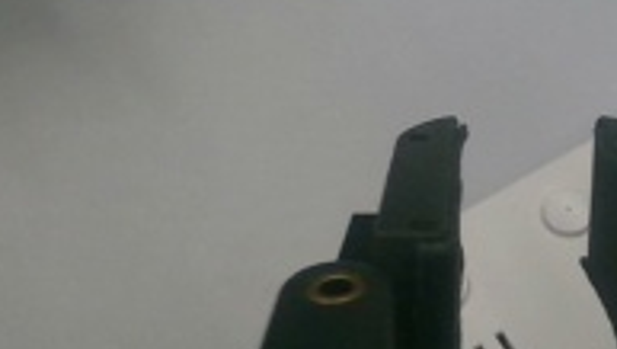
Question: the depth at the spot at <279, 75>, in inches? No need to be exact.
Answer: 11 inches.

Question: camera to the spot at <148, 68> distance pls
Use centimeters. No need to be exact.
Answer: 29 centimeters.

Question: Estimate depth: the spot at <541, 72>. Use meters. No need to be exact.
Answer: 0.25 meters.

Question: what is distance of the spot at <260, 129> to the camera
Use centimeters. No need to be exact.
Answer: 27 centimeters.

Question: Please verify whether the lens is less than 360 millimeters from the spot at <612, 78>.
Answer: Yes.

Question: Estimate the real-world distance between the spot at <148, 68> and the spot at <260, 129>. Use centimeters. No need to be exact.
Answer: 6 centimeters.

